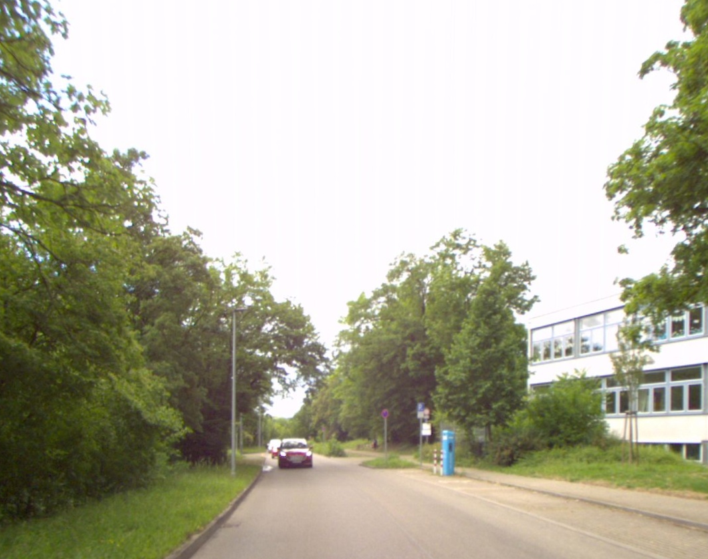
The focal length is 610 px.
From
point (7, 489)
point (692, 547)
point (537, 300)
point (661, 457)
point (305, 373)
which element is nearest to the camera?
point (692, 547)

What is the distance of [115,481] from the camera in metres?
13.6

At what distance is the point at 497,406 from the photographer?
2506cm

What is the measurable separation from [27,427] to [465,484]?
13.4 meters

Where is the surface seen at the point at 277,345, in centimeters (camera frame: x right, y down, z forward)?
(-389, 330, 3099)

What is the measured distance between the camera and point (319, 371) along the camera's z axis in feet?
112

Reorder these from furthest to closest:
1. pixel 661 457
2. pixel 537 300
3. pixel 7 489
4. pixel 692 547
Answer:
pixel 537 300, pixel 661 457, pixel 7 489, pixel 692 547

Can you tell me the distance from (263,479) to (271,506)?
10.1 meters

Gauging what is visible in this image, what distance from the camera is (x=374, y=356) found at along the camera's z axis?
55234 mm

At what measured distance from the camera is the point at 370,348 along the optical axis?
6001 centimetres

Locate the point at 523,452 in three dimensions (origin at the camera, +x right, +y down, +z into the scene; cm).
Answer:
(704, 703, 2445)

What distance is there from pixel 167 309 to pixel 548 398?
16427 millimetres

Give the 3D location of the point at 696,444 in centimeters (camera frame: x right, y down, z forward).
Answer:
(1915, 902, 3309)

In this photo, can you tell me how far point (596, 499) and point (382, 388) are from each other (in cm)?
4186

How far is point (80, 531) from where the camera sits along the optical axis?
309 inches

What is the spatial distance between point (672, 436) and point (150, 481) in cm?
2766

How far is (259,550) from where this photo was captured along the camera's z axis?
8544 mm

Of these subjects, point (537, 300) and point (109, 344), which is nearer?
point (109, 344)

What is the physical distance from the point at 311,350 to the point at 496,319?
12724 mm

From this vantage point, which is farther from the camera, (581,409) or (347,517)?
(581,409)

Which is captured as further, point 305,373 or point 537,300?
point 537,300

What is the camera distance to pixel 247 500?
16.0 m

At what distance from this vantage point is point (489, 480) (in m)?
20.1
